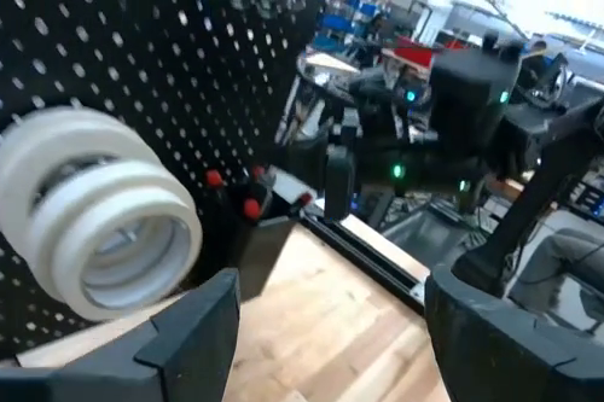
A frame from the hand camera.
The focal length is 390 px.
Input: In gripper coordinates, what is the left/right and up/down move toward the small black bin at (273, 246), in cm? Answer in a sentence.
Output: Shift 4.0 cm to the left and 12.6 cm down.
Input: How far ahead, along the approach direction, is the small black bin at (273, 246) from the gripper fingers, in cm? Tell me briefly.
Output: 31.5 cm in the pointing direction.
